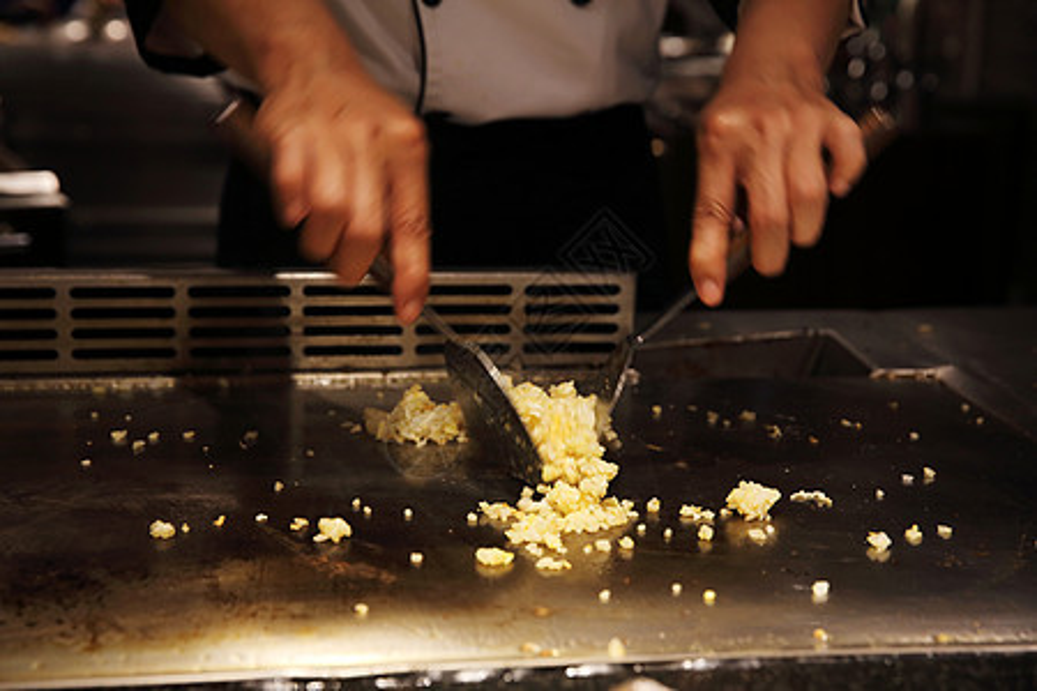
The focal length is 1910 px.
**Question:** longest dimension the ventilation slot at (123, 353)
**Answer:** 0.2 ft

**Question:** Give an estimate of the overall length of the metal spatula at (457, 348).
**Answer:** 0.9 ft

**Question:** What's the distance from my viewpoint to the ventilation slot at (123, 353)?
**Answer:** 4.1 ft

